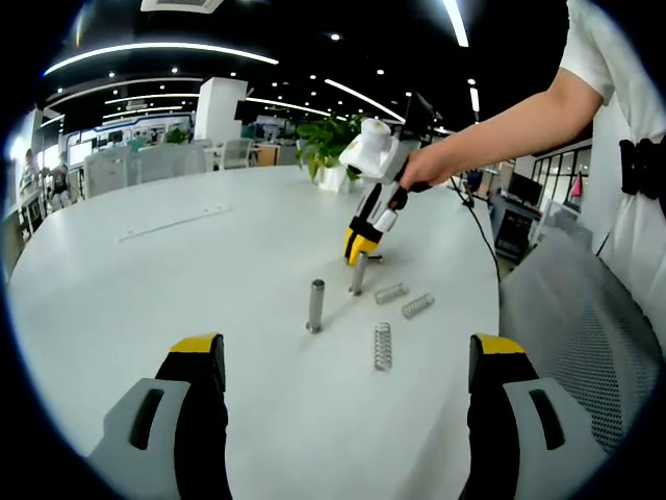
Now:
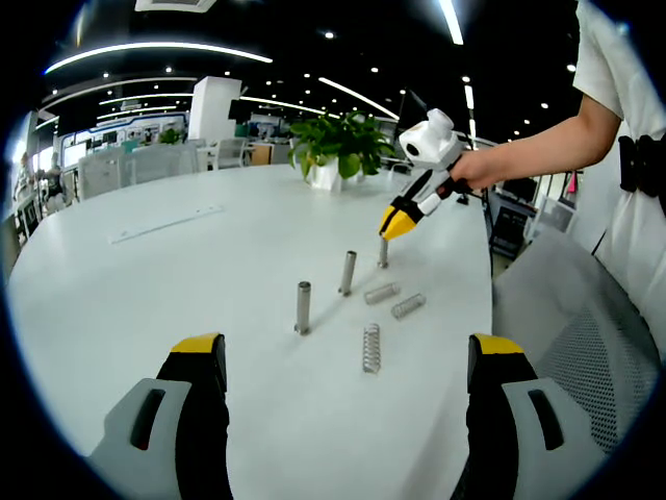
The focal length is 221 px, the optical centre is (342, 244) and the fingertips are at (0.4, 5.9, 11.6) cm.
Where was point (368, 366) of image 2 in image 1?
[379, 364]
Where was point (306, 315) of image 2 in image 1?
[319, 313]
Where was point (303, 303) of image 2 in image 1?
[316, 301]
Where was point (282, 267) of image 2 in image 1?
[289, 267]
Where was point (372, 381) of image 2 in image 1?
[381, 379]
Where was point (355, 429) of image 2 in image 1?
[365, 427]
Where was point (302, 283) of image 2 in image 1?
[316, 281]
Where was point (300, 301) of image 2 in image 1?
[313, 299]
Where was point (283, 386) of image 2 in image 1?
[294, 384]
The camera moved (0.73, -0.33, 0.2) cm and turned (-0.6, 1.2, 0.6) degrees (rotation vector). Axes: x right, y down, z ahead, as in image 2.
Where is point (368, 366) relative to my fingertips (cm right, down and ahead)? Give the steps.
In image 1: (379, 364)
Lens distortion: too large to triangulate
Estimated depth: about 17.8 cm
Right of the camera: about 2.4 cm
Down from the camera: about 11.1 cm
Offset = (right, down, depth) - fingertips = (2.4, 11.1, 17.8) - (0.4, 5.9, 11.6) = (2.0, 5.2, 6.2) cm
Between the fingers? no
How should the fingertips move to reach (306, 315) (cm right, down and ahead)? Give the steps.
In image 1: (319, 313)
Lens distortion: small
Without the rotation = (319, 313) rotated by (0.6, -1.2, -0.6) degrees = (315, 311)
Parallax in x = 315 - 306 = 9 px, too small to triangulate
Estimated depth: about 19.6 cm
Right of the camera: about -3.3 cm
Down from the camera: about 6.6 cm
Offset = (right, down, depth) - fingertips = (-3.3, 6.6, 19.6) - (0.4, 5.9, 11.6) = (-3.7, 0.7, 8.0) cm
Between the fingers? no
